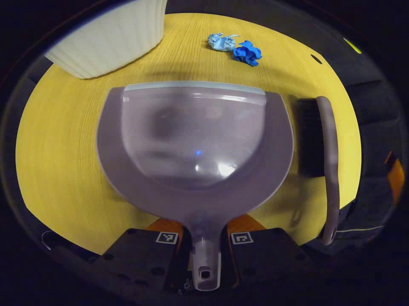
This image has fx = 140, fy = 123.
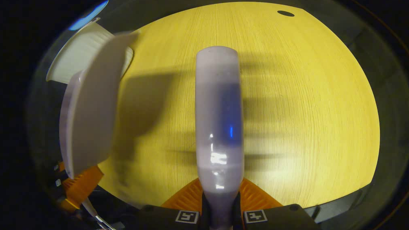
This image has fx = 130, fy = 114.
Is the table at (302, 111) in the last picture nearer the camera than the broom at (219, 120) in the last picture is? no
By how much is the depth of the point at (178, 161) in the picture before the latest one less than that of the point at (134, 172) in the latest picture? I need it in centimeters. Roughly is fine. 10 centimetres
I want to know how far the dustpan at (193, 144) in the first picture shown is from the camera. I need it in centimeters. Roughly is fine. 15 centimetres
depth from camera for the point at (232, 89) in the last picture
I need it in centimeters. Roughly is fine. 10 centimetres
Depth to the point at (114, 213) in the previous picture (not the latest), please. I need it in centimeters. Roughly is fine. 14 centimetres
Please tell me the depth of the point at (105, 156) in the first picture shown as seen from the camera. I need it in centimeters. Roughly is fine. 11 centimetres
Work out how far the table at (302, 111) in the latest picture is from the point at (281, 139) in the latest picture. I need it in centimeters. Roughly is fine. 7 centimetres
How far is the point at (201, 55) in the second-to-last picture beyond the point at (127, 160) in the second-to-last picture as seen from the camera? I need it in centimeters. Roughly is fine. 4 centimetres
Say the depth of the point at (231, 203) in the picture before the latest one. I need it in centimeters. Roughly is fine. 12 centimetres
